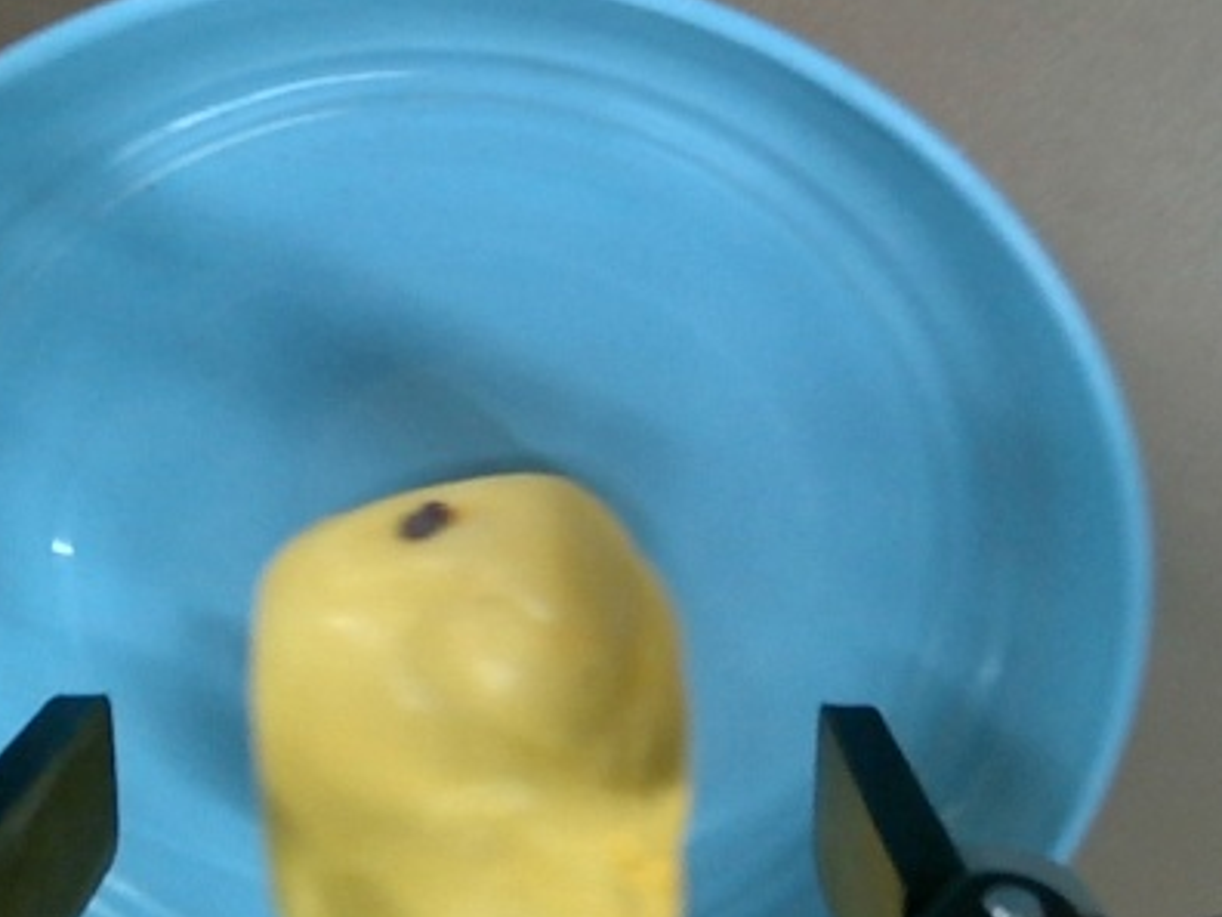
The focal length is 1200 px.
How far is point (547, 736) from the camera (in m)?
0.14
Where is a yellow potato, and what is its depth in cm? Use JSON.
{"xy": [473, 739], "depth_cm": 14.2}
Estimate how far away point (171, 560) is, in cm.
17.8
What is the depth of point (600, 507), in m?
0.16
